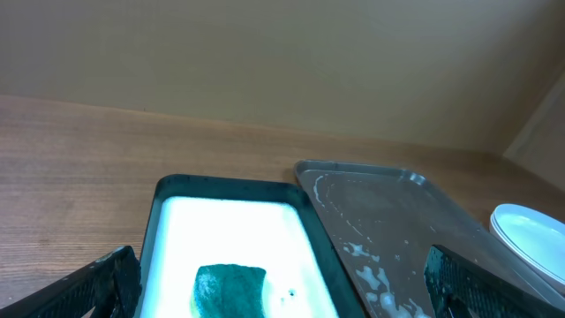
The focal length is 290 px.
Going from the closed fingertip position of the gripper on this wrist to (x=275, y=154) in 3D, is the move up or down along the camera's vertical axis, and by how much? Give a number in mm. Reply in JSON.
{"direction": "up", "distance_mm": 44}

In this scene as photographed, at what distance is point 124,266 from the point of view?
0.088 meters

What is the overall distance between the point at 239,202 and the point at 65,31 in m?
0.409

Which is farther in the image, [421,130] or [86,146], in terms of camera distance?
[421,130]

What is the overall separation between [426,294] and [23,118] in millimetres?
615

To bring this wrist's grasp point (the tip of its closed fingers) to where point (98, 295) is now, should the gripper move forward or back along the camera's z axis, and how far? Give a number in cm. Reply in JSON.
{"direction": "back", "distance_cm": 1.9}

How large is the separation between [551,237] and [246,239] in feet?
1.778

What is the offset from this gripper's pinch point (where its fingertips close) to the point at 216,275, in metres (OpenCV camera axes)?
(-0.056, 0.065, 0.149)

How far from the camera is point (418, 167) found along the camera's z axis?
0.663 m

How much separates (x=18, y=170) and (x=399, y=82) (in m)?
0.715

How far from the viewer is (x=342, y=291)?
291 millimetres

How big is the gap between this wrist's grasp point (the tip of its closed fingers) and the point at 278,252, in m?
0.236

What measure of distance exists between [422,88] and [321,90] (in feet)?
0.889

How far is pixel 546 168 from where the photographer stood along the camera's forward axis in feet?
2.678

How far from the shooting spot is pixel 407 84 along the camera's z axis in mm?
693

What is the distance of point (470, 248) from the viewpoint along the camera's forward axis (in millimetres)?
432

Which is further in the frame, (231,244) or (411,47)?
(411,47)

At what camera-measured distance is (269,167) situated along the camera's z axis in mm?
494

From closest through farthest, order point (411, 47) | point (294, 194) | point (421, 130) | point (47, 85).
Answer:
1. point (294, 194)
2. point (47, 85)
3. point (411, 47)
4. point (421, 130)

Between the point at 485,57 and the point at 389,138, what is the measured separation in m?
0.302

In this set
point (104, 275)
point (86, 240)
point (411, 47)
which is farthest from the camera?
point (411, 47)

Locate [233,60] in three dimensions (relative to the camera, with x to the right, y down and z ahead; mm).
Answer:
(-97, -193, 557)

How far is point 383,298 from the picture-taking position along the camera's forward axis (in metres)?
0.310

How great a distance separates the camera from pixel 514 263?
1.368ft

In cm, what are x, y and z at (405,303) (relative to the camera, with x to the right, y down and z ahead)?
(13.4, 15.8, 31.2)

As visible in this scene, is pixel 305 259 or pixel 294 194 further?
pixel 294 194

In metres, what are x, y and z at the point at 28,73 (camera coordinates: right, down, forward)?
(-0.431, -0.145, 0.480)
